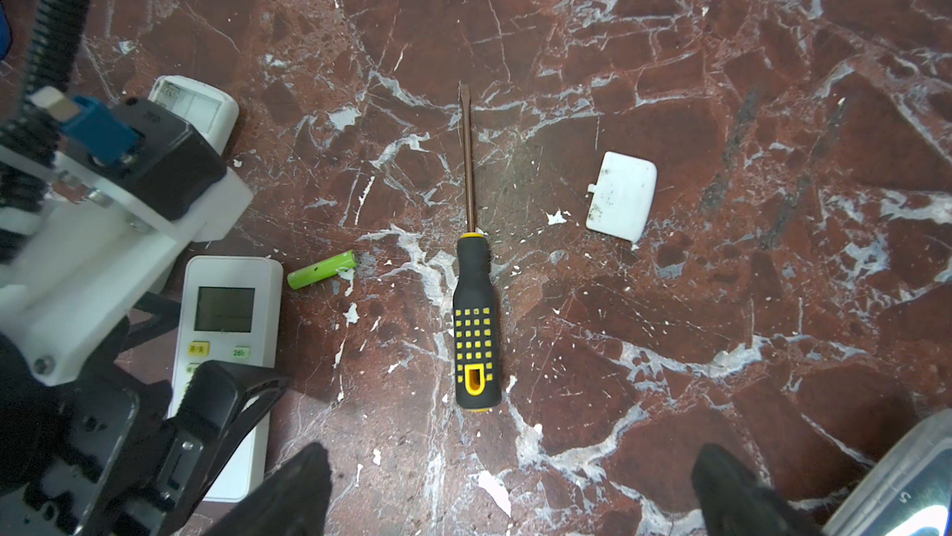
Question: Is the marble seen at (812, 63) farther from the gripper's fingertips than 70 cm, taking the shortest straight path?
Answer: No

Question: Direction in the image for moving the marble seen at (812, 63) to the white remote seen at (229, 299)? Answer up or down.
Answer: Down

Question: Could you check if the screwdriver seen at (476, 322) is to the left or right of the white remote seen at (229, 299) in this image?
Answer: Right

Question: Does moving the gripper forward 6 cm result in the fingertips passing the screwdriver seen at (476, 322)?
Answer: No

